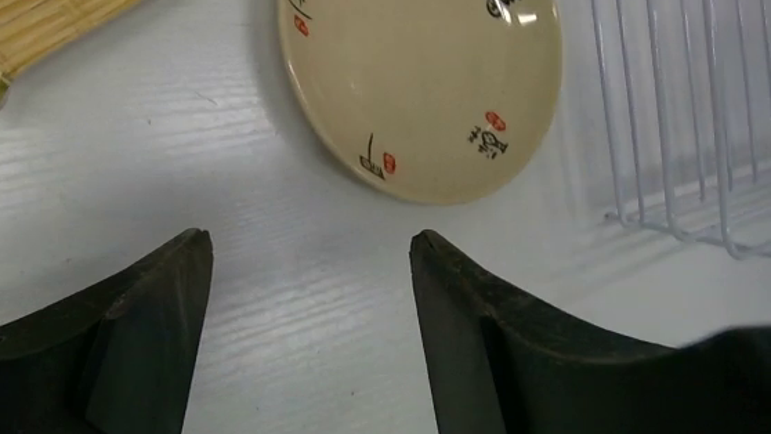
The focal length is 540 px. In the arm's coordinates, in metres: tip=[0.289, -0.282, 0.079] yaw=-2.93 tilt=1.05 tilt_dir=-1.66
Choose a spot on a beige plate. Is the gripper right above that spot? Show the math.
Beige plate: at (422, 38)
Where the gripper would land: (239, 239)
Offset right in the picture ≈ 0.083 m
Offset up in the picture ≈ 0.091 m
Picture right, in the arm's axes = (cos(yaw), sin(yaw)) = (cos(-2.93), sin(-2.93)) = (-0.978, -0.210)
Picture up, in the arm's axes = (-sin(yaw), cos(yaw)) = (0.210, -0.978)
Move = offset right × picture right + offset up × picture up = 0.083 × (-0.978, -0.210) + 0.091 × (0.210, -0.978) = (-0.062, -0.106) m
Target = tip + move = (0.289, -0.282) + (-0.062, -0.106) = (0.227, -0.388) m
Length of the move = √((-0.062)² + (-0.106)²) = 0.123 m
Lined up (within 0.02 m)? 0.123 ≥ 0.02, so no
